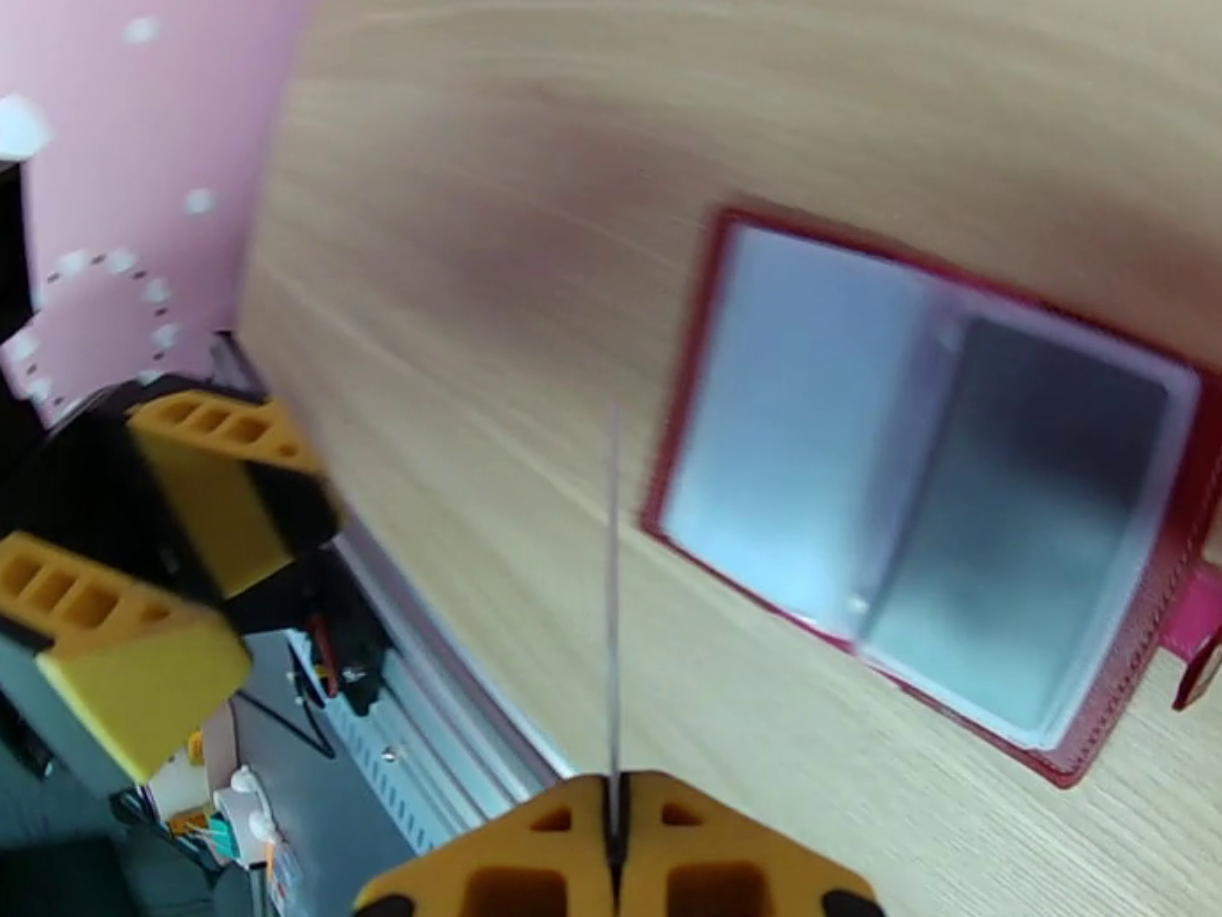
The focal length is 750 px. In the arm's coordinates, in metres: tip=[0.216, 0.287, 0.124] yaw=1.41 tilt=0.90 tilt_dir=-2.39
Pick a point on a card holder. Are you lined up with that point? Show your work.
Card holder: pixel (954, 499)
Spot straight below the gripper: (928, 644)
Error right in the image ≈ 0.006 m
Error up in the image ≈ 0.036 m
Image right, in the arm's axes = (cos(yaw), sin(yaw)) = (cos(1.41), sin(1.41)) = (0.160, 0.987)
Image up, in the arm's axes = (-sin(yaw), cos(yaw)) = (-0.987, 0.160)
Move = error right × image right + error up × image up = 0.006 × (0.160, 0.987) + 0.036 × (-0.987, 0.160) = (-0.035, 0.012) m
New position = tip + move = (0.216, 0.287) + (-0.035, 0.012) = (0.181, 0.299) m
Distance to move = √((-0.035)² + 0.012²) = 0.037 m
Lined up (within 0.02 m)? 0.037 ≥ 0.02, so no
